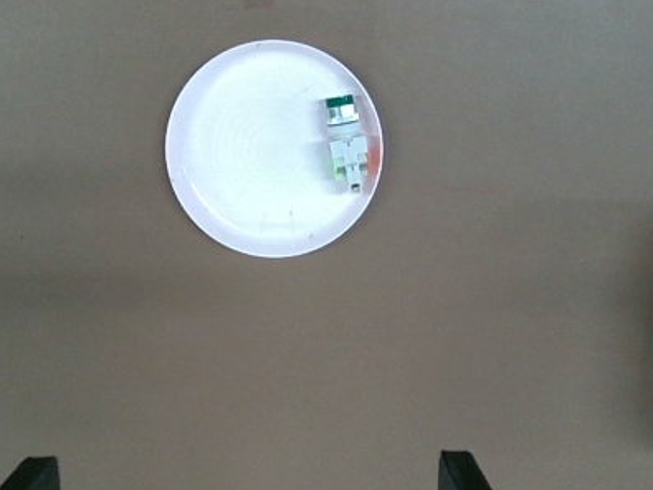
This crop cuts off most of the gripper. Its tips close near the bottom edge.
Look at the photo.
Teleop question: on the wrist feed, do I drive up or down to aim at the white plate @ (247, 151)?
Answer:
up
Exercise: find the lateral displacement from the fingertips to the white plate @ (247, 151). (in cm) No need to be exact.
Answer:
3 to the left
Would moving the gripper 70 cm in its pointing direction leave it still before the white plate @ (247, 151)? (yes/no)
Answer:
no
